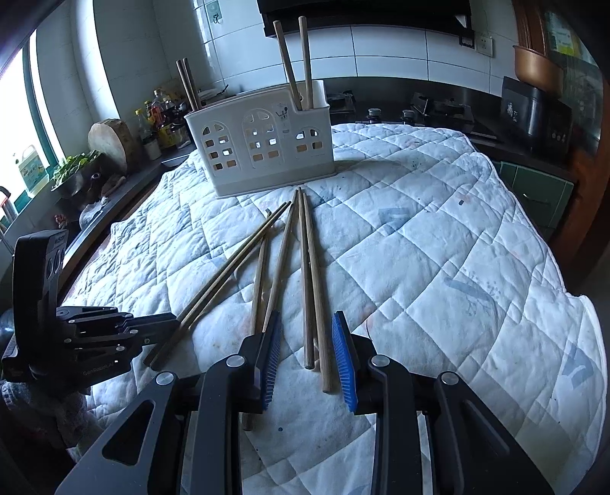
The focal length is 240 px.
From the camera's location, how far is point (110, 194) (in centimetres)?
64.9

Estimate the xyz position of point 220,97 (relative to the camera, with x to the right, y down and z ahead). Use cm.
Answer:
(-39.7, -76.9, 86.5)

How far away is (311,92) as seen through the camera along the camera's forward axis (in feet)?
0.786

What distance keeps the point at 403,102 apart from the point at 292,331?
3.531ft

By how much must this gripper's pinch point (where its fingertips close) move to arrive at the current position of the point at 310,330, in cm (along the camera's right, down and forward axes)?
(0.4, 1.8, 4.7)

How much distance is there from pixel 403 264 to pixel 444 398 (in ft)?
0.541

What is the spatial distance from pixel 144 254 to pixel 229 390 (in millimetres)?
320

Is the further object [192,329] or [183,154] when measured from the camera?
[183,154]

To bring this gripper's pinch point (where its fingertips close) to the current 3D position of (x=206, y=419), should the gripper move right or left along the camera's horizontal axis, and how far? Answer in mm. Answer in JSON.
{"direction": "left", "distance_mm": 28}

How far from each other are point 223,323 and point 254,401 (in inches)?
5.46

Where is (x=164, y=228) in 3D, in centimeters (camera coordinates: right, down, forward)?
(-22.1, -5.0, 32.5)

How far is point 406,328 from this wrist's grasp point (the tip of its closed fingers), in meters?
0.087

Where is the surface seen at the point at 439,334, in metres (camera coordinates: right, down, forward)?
(0.105, 0.058, 0.154)

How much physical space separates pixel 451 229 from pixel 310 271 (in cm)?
16.8

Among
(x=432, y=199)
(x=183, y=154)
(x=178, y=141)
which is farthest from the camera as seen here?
(x=178, y=141)

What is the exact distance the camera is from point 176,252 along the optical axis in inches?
10.77

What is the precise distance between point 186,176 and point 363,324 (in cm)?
49.3

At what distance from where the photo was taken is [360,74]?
2.601ft

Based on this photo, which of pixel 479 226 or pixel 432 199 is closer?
pixel 479 226

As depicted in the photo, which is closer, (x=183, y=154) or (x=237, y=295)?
(x=237, y=295)

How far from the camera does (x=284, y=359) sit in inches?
6.49

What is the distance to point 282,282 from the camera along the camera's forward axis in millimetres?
215

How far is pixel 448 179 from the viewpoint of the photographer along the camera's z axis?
0.295 metres

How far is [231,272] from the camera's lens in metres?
0.232

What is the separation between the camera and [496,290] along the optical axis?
0.164 m

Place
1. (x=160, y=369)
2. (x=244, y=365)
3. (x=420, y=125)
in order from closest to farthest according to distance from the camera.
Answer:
(x=244, y=365) < (x=160, y=369) < (x=420, y=125)

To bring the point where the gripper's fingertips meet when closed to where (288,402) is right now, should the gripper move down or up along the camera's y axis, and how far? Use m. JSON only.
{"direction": "down", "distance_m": 0.062}
